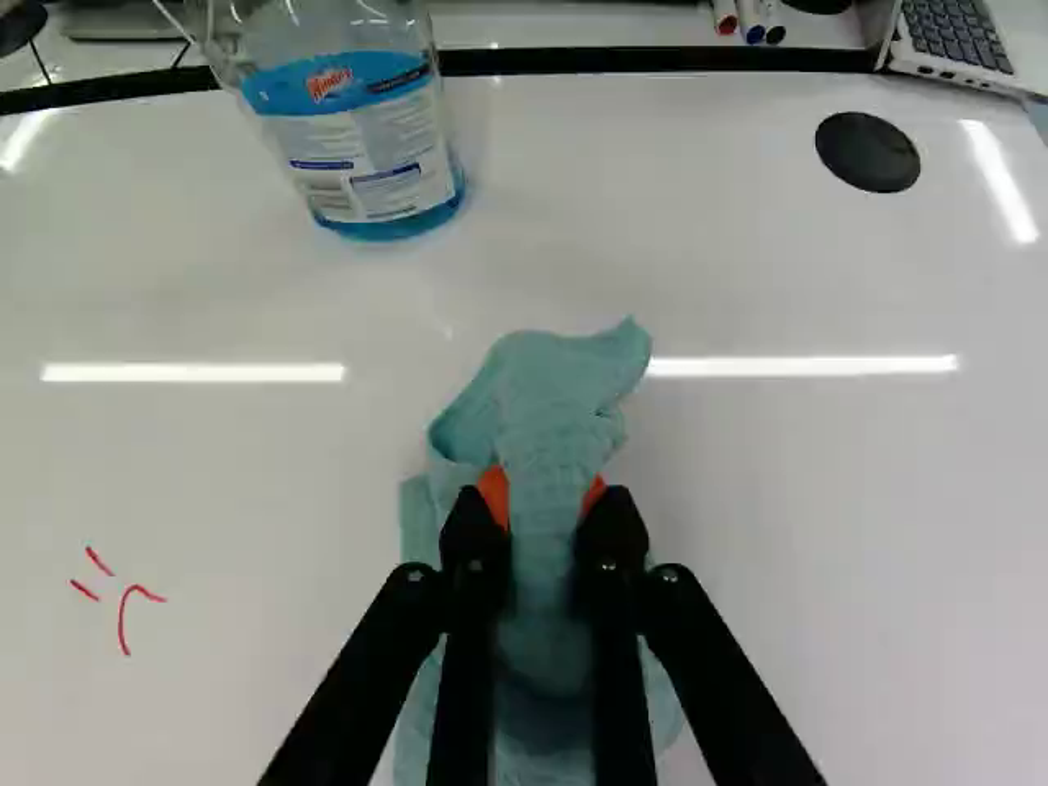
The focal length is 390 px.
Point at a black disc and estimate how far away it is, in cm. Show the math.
Position in the image: (868, 151)
Endpoints: (817, 127), (917, 177)
Size in the image = √((917 − 817)² + (177 − 127)²) = 112 px
True size ≈ 9.1 cm
Depth = focal length × true size ÷ size in the image = 390 × 9.1 ÷ 112 = 31.7 cm
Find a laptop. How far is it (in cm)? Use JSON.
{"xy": [966, 36], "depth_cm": 34.2}
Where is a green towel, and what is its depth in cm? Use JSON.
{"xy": [544, 402], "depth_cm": 13.8}
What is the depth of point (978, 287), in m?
0.28
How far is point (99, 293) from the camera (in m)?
0.28
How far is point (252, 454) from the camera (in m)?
0.24
